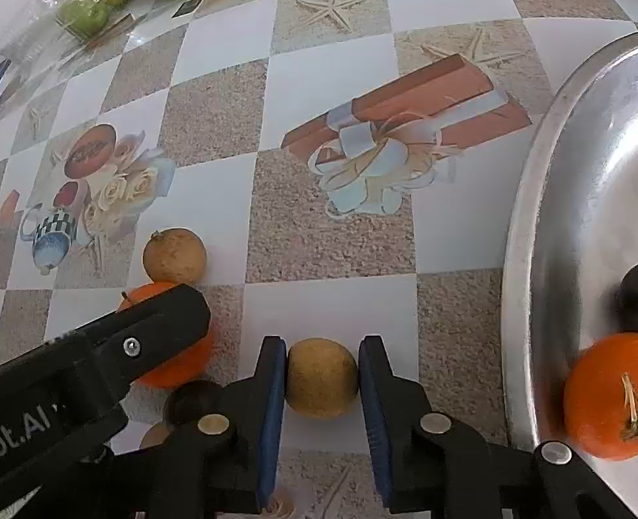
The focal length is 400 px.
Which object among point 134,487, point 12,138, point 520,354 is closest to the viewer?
point 134,487

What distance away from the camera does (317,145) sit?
167 mm

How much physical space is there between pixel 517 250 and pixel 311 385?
7.0 centimetres

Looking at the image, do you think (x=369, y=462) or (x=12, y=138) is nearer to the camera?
(x=369, y=462)

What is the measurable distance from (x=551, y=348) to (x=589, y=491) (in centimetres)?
5.0

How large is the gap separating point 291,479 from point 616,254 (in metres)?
0.138

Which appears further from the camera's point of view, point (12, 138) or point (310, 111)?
point (12, 138)

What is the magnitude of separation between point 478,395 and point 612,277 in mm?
62

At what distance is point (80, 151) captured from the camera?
231 mm

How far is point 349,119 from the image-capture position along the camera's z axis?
166mm

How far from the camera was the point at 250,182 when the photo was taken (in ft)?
0.564

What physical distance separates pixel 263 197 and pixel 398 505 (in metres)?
0.130

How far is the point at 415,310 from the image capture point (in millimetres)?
133

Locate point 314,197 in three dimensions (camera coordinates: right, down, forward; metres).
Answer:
(-0.002, -0.024, 0.159)

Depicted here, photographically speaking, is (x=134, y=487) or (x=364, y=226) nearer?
(x=134, y=487)

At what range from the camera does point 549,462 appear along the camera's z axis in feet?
0.211

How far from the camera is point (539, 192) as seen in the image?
9.9 cm

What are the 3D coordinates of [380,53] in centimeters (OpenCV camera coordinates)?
(3.0, -9.8, 17.3)

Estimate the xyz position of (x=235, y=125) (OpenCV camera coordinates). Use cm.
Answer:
(-4.2, -6.6, 18.9)

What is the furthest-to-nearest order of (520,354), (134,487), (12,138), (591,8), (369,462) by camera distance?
(12,138)
(591,8)
(369,462)
(520,354)
(134,487)

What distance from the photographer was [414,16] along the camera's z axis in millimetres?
174

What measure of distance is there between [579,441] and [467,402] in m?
0.040

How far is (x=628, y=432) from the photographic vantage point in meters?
0.072
